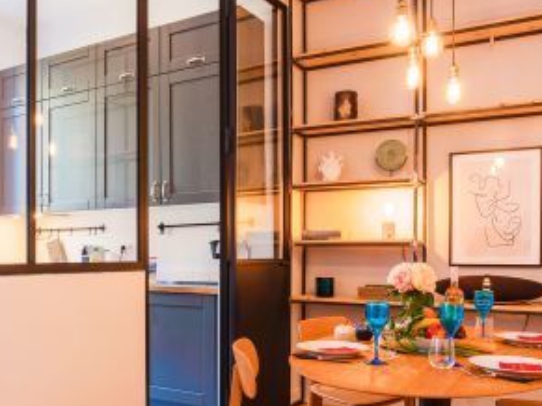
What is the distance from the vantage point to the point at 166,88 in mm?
3966

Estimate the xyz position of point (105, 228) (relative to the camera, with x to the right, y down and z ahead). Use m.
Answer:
(-1.28, 0.19, 4.47)

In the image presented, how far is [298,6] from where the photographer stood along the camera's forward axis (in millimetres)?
4621

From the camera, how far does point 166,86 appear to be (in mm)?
3963

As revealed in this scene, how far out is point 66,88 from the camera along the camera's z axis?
13.7ft

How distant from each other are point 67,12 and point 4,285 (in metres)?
2.12

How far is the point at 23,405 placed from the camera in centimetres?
215

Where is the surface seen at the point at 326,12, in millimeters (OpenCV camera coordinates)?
(365, -1364, 4602)

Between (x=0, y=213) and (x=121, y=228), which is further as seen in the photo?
(x=121, y=228)

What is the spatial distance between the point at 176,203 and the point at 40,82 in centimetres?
136

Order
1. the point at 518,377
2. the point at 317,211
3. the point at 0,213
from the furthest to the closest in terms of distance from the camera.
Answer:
the point at 317,211
the point at 0,213
the point at 518,377

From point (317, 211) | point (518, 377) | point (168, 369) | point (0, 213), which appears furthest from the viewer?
point (317, 211)

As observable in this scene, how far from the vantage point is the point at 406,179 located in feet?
13.4

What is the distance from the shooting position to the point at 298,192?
14.7 ft

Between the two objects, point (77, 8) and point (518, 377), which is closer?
point (518, 377)

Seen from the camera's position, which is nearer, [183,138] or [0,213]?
[0,213]

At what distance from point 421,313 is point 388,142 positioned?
2080 millimetres

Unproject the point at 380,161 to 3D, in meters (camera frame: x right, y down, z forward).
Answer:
(0.72, -0.27, 4.34)

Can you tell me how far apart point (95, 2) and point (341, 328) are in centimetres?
262

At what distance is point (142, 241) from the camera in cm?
289

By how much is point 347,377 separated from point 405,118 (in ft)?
8.21

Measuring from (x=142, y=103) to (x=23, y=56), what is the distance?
1.99 ft

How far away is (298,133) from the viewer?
4.42 m
